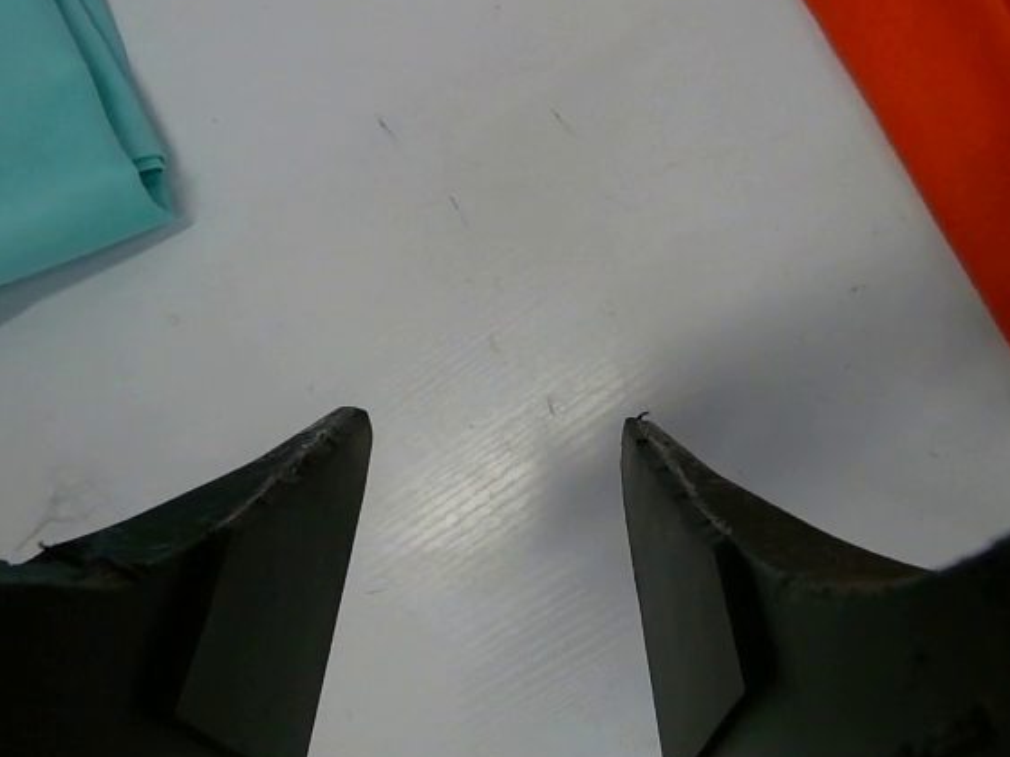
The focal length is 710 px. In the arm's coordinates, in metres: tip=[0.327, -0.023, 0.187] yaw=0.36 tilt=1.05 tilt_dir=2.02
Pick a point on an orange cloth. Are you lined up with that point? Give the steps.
Orange cloth: at (958, 17)
Going straight down, the gripper lands at: (567, 452)
Error right in the image ≈ 0.174 m
Error up in the image ≈ 0.188 m
Image right, in the arm's axes = (cos(yaw), sin(yaw)) = (cos(0.36), sin(0.36)) = (0.936, 0.352)
Image up, in the arm's axes = (-sin(yaw), cos(yaw)) = (-0.352, 0.936)
Move = error right * image right + error up * image up = 0.174 * (0.936, 0.352) + 0.188 * (-0.352, 0.936) = (0.097, 0.237) m
Target = tip + move = (0.327, -0.023) + (0.097, 0.237) = (0.424, 0.214) m
Length of the move = sqrt(0.097^2 + 0.237^2) = 0.256 m
Lined up (within 0.02 m)? 0.256 >= 0.02, so no
